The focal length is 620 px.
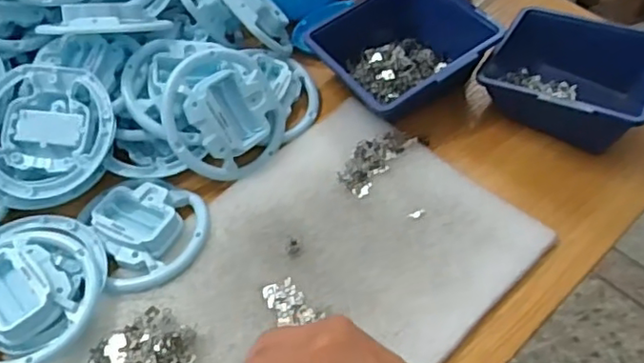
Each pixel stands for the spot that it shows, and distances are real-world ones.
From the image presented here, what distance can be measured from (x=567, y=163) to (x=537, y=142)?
0.03m

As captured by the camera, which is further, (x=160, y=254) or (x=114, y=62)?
(x=114, y=62)

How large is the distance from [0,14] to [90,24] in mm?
96

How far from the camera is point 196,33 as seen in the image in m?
0.55

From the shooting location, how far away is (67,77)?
1.558ft

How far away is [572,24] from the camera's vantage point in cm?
55.4

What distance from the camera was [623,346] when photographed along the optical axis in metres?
1.13

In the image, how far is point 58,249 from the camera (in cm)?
44.5

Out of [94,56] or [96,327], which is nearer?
[96,327]

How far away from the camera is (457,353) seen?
0.42 m

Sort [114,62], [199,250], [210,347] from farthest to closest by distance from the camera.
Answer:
[114,62], [199,250], [210,347]

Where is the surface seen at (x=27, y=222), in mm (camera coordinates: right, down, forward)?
(-219, 30, 463)

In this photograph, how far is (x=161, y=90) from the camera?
48.5cm

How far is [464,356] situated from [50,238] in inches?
11.94

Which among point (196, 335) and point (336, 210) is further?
point (336, 210)

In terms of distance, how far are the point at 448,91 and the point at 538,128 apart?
89 mm

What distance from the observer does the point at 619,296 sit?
1.21m

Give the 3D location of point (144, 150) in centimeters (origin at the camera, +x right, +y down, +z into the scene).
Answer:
(-14.5, -2.6, 50.9)

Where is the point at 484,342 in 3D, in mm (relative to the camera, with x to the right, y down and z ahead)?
(112, 111, 427)

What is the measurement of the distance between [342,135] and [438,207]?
4.17 inches

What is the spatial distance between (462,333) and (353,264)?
91mm

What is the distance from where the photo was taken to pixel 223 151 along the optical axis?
491mm

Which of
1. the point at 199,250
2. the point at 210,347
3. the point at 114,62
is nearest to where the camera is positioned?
the point at 210,347
